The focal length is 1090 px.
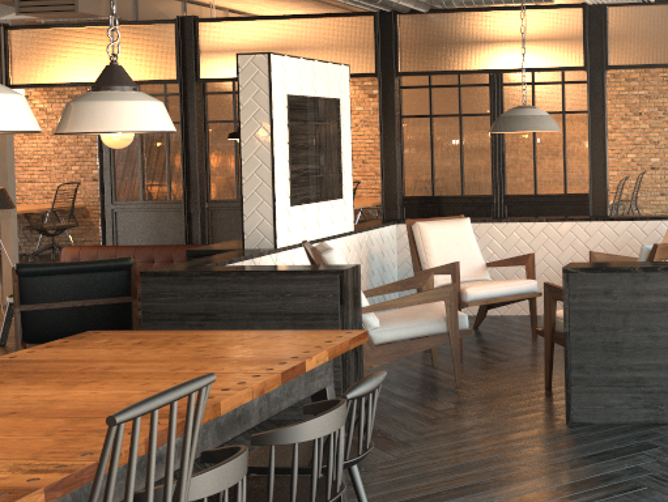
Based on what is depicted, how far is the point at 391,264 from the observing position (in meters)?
9.54

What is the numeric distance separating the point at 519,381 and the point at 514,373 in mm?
238

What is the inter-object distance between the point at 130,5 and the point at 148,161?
71.4 inches

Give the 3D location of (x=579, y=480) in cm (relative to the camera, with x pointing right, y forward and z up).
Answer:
(107, 475, -102)

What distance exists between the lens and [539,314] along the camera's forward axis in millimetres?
9223

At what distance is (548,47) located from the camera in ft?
31.8

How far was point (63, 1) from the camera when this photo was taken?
1077 centimetres

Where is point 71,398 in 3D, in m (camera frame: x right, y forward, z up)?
(-0.72, 3.51, -0.42)

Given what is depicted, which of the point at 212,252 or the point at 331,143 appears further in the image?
the point at 331,143

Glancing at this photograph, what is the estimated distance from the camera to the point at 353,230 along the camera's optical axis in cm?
875

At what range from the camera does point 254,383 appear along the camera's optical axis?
3.51m

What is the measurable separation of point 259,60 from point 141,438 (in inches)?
189

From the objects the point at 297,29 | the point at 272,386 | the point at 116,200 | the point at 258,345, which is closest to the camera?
the point at 272,386

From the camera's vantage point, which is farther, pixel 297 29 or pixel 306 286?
pixel 297 29

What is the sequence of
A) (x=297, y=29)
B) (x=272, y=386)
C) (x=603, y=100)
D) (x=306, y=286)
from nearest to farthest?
1. (x=272, y=386)
2. (x=306, y=286)
3. (x=603, y=100)
4. (x=297, y=29)

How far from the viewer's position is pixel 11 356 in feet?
14.1

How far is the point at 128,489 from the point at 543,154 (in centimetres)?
907

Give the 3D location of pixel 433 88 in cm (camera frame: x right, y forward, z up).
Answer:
(99, 1126, 166)

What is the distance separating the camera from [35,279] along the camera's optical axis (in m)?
7.83

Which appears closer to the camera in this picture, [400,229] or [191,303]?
[191,303]

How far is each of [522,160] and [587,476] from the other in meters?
6.51

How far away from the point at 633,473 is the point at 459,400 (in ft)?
5.80

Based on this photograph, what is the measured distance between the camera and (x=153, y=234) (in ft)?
41.4
